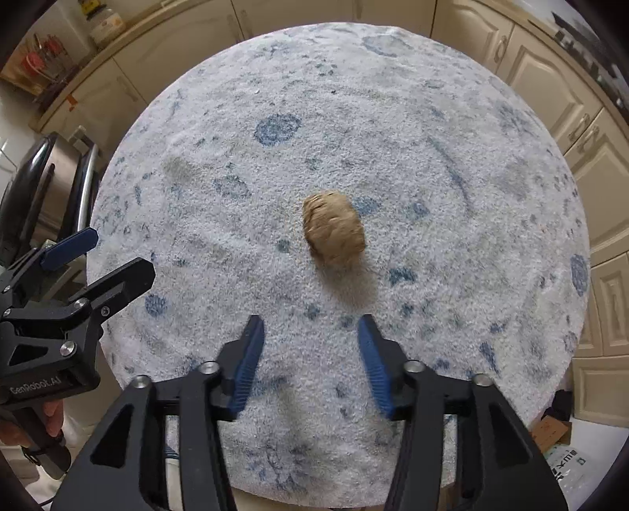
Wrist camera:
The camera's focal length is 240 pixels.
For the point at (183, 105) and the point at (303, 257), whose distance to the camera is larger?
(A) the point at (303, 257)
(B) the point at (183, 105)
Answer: (B) the point at (183, 105)
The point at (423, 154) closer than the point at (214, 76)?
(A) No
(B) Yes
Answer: (B) Yes
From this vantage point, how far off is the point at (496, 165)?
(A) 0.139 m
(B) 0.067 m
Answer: (A) 0.139 m
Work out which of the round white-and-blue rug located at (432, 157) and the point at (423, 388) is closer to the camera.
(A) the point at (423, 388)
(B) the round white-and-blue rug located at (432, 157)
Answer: (A) the point at (423, 388)
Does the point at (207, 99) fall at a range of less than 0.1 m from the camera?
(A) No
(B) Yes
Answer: (A) No
